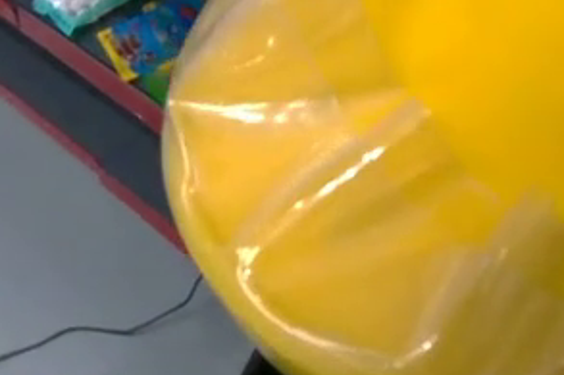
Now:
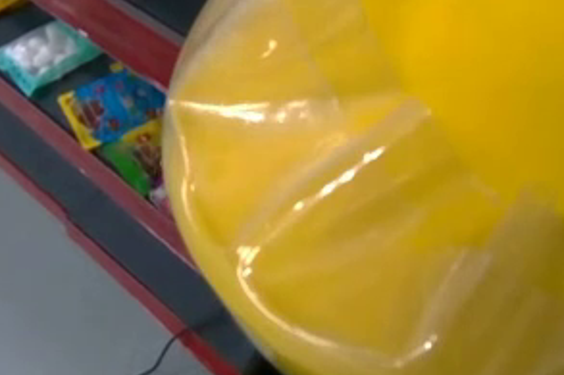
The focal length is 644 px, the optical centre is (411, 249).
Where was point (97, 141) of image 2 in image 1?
[135, 73]
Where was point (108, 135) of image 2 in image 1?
[145, 67]
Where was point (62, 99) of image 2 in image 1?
[101, 35]
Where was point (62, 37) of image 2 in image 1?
out of view
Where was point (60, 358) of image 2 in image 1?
[96, 296]
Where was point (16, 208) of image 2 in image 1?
[48, 161]
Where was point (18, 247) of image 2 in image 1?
[51, 196]
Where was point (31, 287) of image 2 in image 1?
[66, 233]
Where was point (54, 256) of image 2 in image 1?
[86, 204]
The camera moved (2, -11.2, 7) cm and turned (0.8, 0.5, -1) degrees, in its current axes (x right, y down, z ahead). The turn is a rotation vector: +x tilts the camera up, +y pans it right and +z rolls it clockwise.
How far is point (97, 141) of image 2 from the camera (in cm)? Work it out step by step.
Match in image 1: (135, 73)
Lens distortion: small
Without the rotation = (135, 73) rotated by (-0.8, -0.5, 1) degrees = (132, 77)
Parallax in y = 77 − 141 = -64 px
Pixels from centre = 77 − 249 = -172 px
Depth = (focal length × move down − pixels from centre × move ahead) ÷ parallax = (644 × (-11.2) − (-172) × 7) ÷ (-64) = (-7212.8 − (-1204)) ÷ (-64) = -6008.8 ÷ (-64) = 93.9 cm
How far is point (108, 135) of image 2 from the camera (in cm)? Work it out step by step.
Match in image 1: (145, 67)
Lens distortion: small
Without the rotation = (145, 67) rotated by (-0.8, -0.5, 1) degrees = (143, 71)
Parallax in y = 71 − 135 = -64 px
Pixels from centre = 71 − 249 = -178 px
Depth = (focal length × move down − pixels from centre × move ahead) ÷ parallax = (644 × (-11.2) − (-178) × 7) ÷ (-64) = (-7212.8 − (-1246)) ÷ (-64) = -5966.8 ÷ (-64) = 93.2 cm
